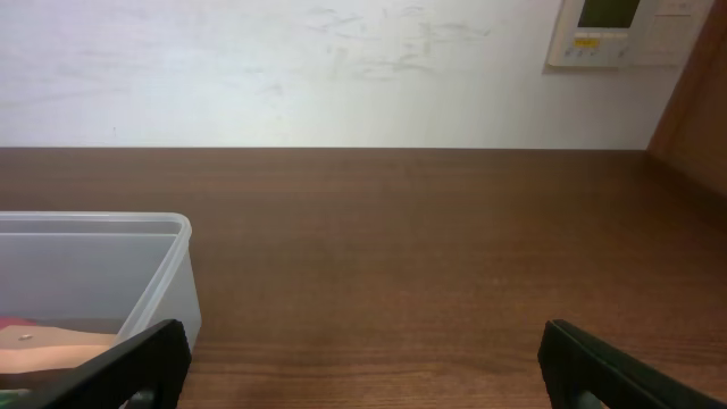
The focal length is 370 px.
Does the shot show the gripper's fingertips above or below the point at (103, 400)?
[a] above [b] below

[a] above

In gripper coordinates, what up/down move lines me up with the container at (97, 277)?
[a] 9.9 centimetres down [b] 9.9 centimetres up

[a] 9.9 centimetres down

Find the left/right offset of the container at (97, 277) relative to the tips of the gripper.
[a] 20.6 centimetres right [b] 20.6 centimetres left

[b] 20.6 centimetres left

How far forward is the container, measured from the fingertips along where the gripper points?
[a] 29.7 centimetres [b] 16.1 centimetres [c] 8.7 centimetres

[b] 16.1 centimetres

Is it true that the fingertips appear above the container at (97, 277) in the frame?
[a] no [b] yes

[a] no

